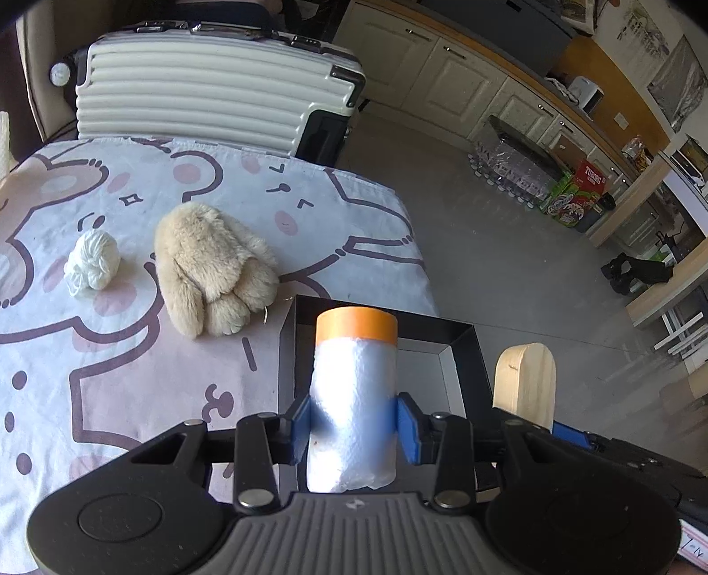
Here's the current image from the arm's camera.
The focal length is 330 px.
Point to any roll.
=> [355, 399]
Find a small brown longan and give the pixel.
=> small brown longan not visible
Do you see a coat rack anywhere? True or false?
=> false
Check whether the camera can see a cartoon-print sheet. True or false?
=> true
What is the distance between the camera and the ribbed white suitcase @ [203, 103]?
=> 436 millimeters
